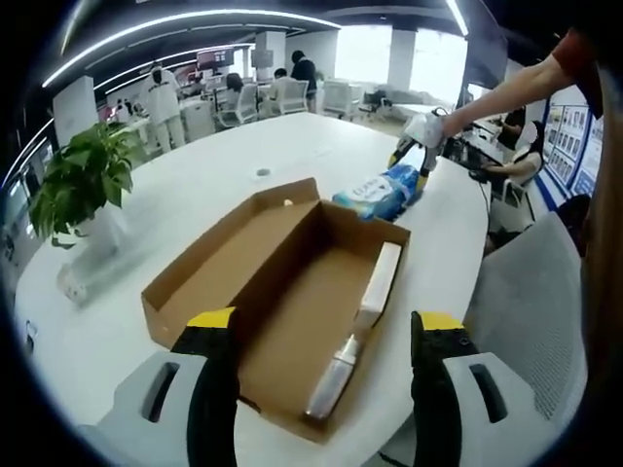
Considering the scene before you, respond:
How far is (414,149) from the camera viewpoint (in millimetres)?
812

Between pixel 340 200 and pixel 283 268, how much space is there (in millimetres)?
190

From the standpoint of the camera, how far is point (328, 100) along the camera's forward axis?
127.45 inches

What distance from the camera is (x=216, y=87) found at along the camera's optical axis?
2388 millimetres

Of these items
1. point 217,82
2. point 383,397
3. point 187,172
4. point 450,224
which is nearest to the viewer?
point 383,397

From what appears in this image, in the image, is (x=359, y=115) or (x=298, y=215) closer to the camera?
(x=298, y=215)

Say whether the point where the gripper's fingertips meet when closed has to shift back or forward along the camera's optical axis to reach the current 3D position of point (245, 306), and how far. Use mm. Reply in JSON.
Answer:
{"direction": "forward", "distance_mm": 97}

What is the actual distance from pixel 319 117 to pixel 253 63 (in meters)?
2.88

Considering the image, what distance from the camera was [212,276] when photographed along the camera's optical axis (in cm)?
26.0

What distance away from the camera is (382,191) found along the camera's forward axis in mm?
401

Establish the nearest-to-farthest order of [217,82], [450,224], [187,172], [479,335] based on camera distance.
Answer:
[479,335], [450,224], [187,172], [217,82]

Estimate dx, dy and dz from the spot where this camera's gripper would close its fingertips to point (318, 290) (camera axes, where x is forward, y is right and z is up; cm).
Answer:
(18.2, 0.0, -4.9)

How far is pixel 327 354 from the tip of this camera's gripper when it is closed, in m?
0.16

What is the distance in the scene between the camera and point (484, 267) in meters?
0.34

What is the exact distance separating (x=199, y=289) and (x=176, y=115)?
8.671 ft

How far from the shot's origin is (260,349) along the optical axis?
0.755 feet

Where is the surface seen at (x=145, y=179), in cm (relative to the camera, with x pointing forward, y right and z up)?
(56.1, -66.8, 17.7)

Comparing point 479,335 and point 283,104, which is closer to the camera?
point 479,335

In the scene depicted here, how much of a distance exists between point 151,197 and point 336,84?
3.58 m

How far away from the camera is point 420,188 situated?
47.3 cm

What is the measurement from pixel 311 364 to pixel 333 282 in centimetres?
13.4

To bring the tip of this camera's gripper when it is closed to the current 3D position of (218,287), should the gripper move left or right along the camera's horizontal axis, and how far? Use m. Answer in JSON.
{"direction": "left", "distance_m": 0.126}

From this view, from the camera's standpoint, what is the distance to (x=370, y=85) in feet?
12.98

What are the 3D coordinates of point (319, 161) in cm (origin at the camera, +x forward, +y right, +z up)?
(64.0, -0.2, 20.8)

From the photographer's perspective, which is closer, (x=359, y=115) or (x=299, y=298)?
(x=299, y=298)

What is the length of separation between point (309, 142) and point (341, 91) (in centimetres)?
306.3

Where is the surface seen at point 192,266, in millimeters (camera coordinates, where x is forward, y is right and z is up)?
(285, -209, -66)
